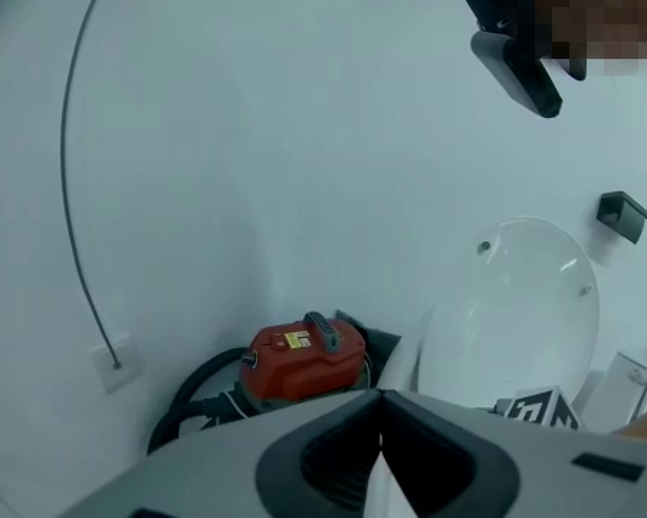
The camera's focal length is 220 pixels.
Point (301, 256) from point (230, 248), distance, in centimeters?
Around 27.7 cm, point to point.
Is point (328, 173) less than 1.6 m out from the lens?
Yes
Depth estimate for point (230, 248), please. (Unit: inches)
Somewhere near 23.9 in.
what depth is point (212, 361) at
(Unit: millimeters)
About 568 mm.
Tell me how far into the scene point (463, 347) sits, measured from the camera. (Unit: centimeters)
It's 30.5 cm away.
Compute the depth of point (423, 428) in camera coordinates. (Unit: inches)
Approximately 2.4 in.
